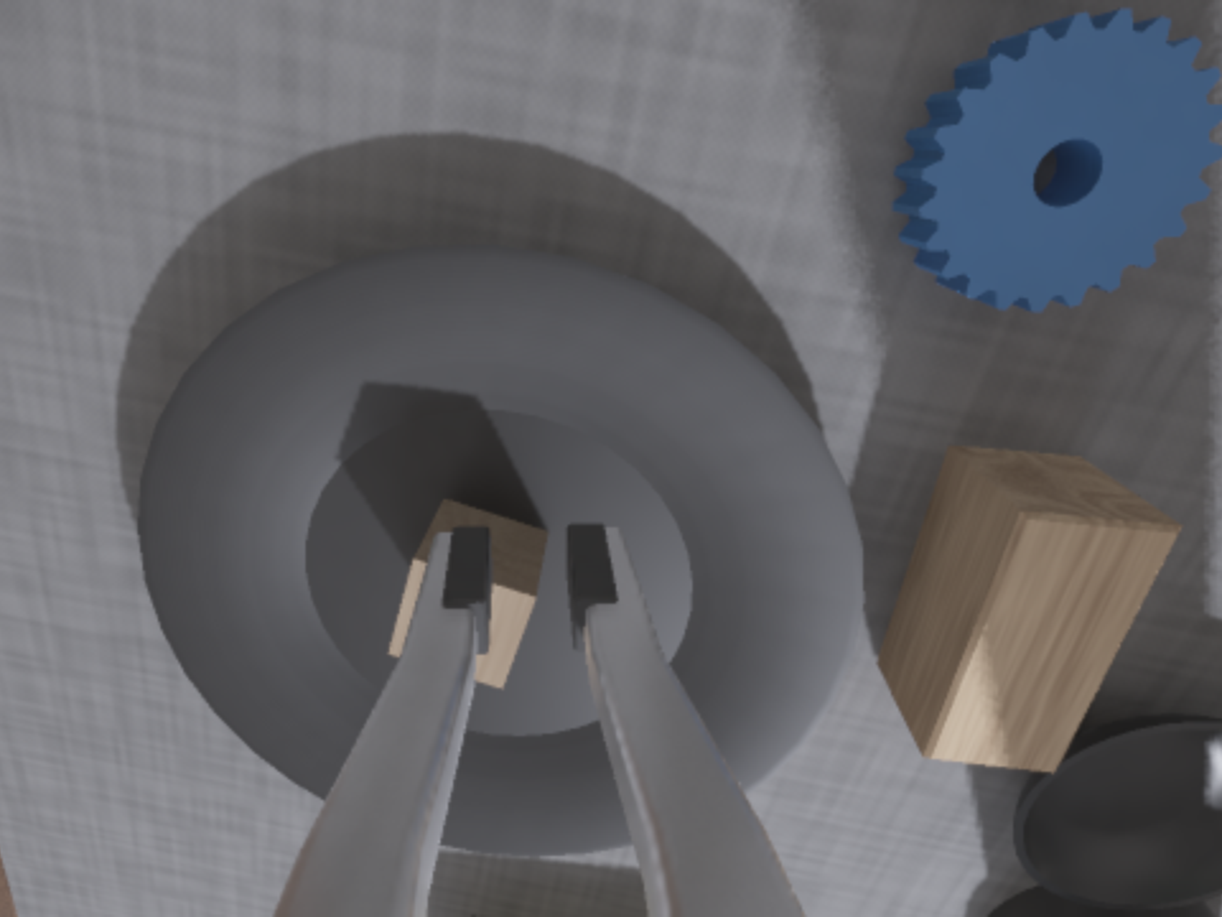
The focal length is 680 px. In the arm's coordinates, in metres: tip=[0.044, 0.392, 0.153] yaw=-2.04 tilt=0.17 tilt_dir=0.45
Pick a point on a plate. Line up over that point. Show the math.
Plate: pixel (525, 434)
Going straight down, the gripper lands at: (560, 415)
Gap right in the picture ≈ -0.010 m
Gap up in the picture ≈ -0.007 m
Picture right, in the arm's axes = (cos(yaw), sin(yaw)) = (cos(-2.04), sin(-2.04)) = (-0.452, -0.892)
Picture up, in the arm's axes = (-sin(yaw), cos(yaw)) = (0.892, -0.452)
Move = gap right · picture right + gap up · picture up = -0.010 · (-0.452, -0.892) + (-0.007) · (0.892, -0.452) = (-0.002, 0.012) m
Target = tip + move = (0.044, 0.392) + (-0.002, 0.012) = (0.042, 0.404) m
Distance to move = √((-0.002)² + 0.012²) = 0.012 m
Lined up already (within 0.02 m)? 0.012 < 0.02, so yes
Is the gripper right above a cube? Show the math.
Cube: pixel (510, 584)
Going straight down, the gripper lands at: (560, 415)
Gap right in the picture ≈ -0.011 m
Gap up in the picture ≈ -0.037 m
Picture right, in the arm's axes = (cos(yaw), sin(yaw)) = (cos(-2.04), sin(-2.04)) = (-0.452, -0.892)
Picture up, in the arm's axes = (-sin(yaw), cos(yaw)) = (0.892, -0.452)
Move = gap right · picture right + gap up · picture up = -0.011 · (-0.452, -0.892) + (-0.037) · (0.892, -0.452) = (-0.028, 0.027) m
Target = tip + move = (0.044, 0.392) + (-0.028, 0.027) = (0.016, 0.419) m
Distance to move = √((-0.028)² + 0.027²) = 0.039 m
Lined up (within 0.02 m)? 0.039 ≥ 0.02, so no
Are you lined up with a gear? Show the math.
Gear: pixel (1098, 174)
Going straight down, the gripper lands at: (560, 415)
Gap right in the picture ≈ 0.118 m
Gap up in the picture ≈ 0.063 m
Picture right, in the arm's axes = (cos(yaw), sin(yaw)) = (cos(-2.04), sin(-2.04)) = (-0.452, -0.892)
Picture up, in the arm's axes = (-sin(yaw), cos(yaw)) = (0.892, -0.452)
Move = gap right · picture right + gap up · picture up = 0.118 · (-0.452, -0.892) + 0.063 · (0.892, -0.452) = (0.003, -0.134) m
Target = tip + move = (0.044, 0.392) + (0.003, -0.134) = (0.047, 0.258) m
Distance to move = √(0.003² + (-0.134)²) = 0.134 m
Lined up (within 0.02 m)? 0.134 ≥ 0.02, so no
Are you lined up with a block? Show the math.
Block: pixel (1017, 604)
Going straight down, the gripper lands at: (560, 415)
Gap right in the picture ≈ 0.115 m
Gap up in the picture ≈ -0.032 m
Picture right, in the arm's axes = (cos(yaw), sin(yaw)) = (cos(-2.04), sin(-2.04)) = (-0.452, -0.892)
Picture up, in the arm's axes = (-sin(yaw), cos(yaw)) = (0.892, -0.452)
Move = gap right · picture right + gap up · picture up = 0.115 · (-0.452, -0.892) + (-0.032) · (0.892, -0.452) = (-0.081, -0.088) m
Target = tip + move = (0.044, 0.392) + (-0.081, -0.088) = (-0.037, 0.304) m
Distance to move = √((-0.081)² + (-0.088)²) = 0.120 m
Lined up (within 0.02 m)? 0.120 ≥ 0.02, so no
